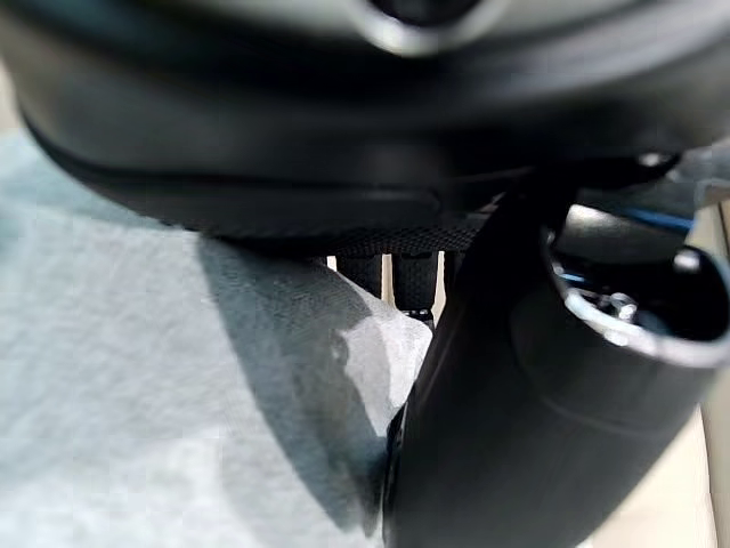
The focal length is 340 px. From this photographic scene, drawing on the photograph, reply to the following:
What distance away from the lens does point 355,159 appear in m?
0.057

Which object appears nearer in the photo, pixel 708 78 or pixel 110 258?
pixel 708 78

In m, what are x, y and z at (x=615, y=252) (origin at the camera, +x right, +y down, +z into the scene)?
(0.039, -0.006, 0.058)

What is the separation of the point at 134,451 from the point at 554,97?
8.7cm

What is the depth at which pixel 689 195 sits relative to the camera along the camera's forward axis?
56 mm

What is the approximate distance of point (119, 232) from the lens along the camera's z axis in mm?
76

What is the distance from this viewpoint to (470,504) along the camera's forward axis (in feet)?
0.227

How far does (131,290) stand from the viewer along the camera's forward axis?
75 mm

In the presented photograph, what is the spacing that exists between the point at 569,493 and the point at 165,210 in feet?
0.301

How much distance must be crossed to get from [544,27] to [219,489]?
0.289 ft

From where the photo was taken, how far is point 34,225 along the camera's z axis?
2.75 inches

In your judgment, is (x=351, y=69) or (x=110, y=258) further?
(x=110, y=258)

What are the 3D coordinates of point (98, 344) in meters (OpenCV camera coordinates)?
(-0.056, 0.011, 0.069)

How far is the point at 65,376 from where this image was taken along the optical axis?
0.062 meters

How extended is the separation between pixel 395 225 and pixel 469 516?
6.2 centimetres

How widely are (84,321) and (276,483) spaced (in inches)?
1.98

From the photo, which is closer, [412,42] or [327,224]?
[412,42]

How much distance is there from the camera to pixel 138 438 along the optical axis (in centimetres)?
6.1

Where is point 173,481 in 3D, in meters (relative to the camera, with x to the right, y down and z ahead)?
(-0.036, 0.033, 0.060)

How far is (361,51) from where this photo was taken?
45mm
